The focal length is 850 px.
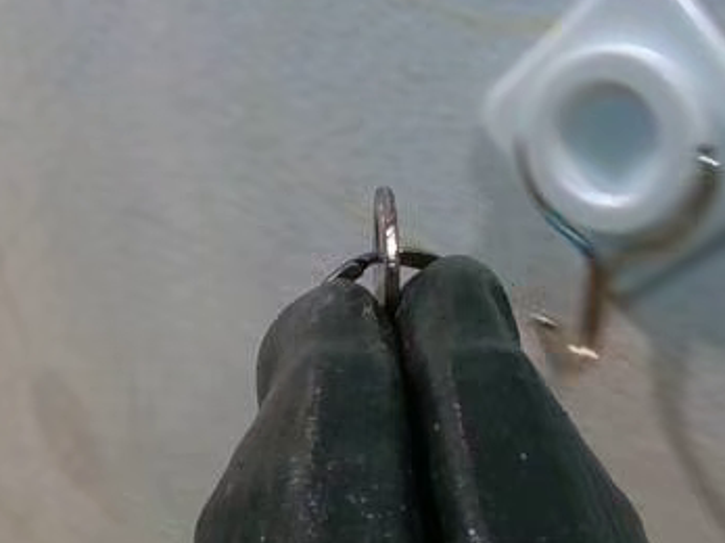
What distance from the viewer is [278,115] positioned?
0.593 ft

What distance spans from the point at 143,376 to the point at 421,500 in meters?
0.211

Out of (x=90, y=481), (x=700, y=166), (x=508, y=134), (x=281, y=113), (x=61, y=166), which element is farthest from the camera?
(x=90, y=481)

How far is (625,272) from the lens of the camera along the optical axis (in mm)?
125

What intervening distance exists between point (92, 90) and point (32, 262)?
0.091 metres

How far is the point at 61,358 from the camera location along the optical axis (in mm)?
306

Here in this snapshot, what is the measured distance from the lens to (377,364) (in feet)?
0.245

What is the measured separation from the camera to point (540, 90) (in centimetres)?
12.2

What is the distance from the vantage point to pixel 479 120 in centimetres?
13.8

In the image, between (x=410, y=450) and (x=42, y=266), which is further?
(x=42, y=266)

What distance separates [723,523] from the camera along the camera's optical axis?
5.25 inches

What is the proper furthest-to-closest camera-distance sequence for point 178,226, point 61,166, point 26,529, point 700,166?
point 26,529
point 61,166
point 178,226
point 700,166

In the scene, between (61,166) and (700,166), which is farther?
(61,166)

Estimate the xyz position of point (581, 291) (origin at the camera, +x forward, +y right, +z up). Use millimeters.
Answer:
(132, 34, -3)

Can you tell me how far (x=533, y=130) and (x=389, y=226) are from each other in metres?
0.030

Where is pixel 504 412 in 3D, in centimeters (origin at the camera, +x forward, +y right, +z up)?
(6.8, 1.1, -1.1)

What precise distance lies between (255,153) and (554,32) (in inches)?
3.36

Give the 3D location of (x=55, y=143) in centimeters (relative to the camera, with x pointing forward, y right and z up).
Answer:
(25.8, -9.5, 3.9)

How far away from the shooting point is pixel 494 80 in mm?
134

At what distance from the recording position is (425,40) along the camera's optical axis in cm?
14.4

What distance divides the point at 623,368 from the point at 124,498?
0.731 ft

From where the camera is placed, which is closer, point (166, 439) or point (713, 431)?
point (713, 431)

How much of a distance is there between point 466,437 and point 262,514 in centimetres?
1.7
